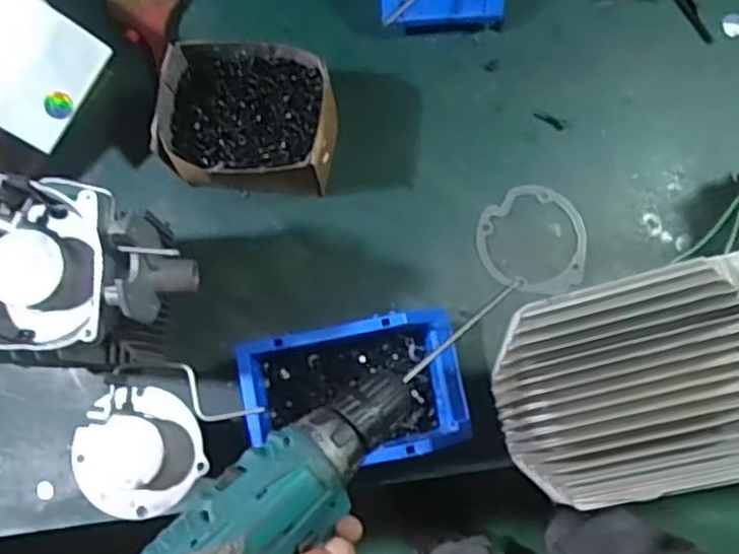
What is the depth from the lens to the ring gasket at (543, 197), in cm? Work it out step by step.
Edge pixels: (475, 239), (588, 239)
True size across the view ≈ 10.4 cm
Apparent size = 588 − 475 = 113 px
Focal length ≈ 710 px
Distance from the camera = focal length × true size ÷ apparent size = 710 × 10.4 ÷ 113 = 65.3 cm
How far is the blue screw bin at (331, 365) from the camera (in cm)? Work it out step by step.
Edge pixels: (244, 418), (462, 376)
True size across the view ≈ 18.8 cm
Apparent size = √((462 − 244)² + (418 − 376)²) = 222 px
Distance from the camera = focal length × true size ÷ apparent size = 710 × 18.8 ÷ 222 = 60.1 cm
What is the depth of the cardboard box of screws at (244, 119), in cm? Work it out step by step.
Edge pixels: (151, 122), (337, 122)
True size across the view ≈ 16.8 cm
Apparent size = 337 − 151 = 186 px
Distance from the camera = focal length × true size ÷ apparent size = 710 × 16.8 ÷ 186 = 64.1 cm
